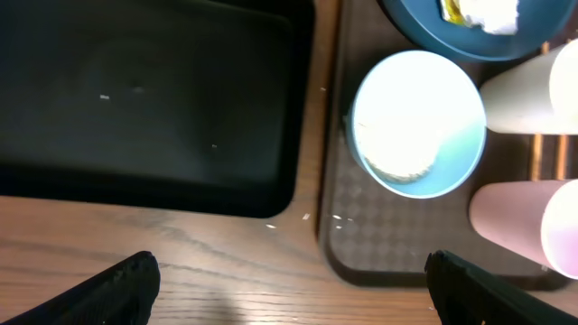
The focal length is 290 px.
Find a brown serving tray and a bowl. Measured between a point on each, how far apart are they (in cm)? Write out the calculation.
Brown serving tray: at (382, 228), depth ~ 28.1 cm
Bowl: at (416, 88), depth ~ 26.5 cm
Gap in the image plane ~ 13.3 cm
Depth gap = 28.1 - 26.5 = 1.6 cm
Straight-line distance = sqrt(gap in the image plane**2 + depth gap**2) = sqrt(13.3**2 + 1.6**2) = 13.4 cm
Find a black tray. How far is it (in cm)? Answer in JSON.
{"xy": [153, 85], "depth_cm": 24.2}
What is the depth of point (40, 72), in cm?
22.6
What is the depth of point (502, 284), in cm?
6.5
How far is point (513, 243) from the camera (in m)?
0.25
